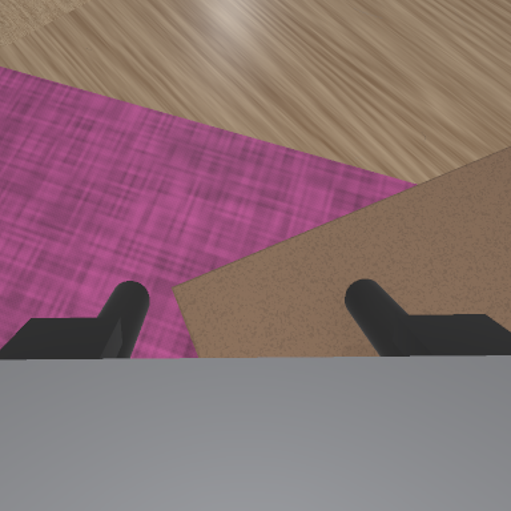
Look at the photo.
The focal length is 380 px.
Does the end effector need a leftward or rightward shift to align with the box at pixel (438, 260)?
Right, I think.
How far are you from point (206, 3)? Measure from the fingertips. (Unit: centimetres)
I estimate 30.0 cm.
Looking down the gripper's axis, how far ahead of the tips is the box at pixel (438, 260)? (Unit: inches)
0.7 in.
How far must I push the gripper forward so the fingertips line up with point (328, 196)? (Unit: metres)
0.136 m or so.
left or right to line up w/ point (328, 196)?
Right!
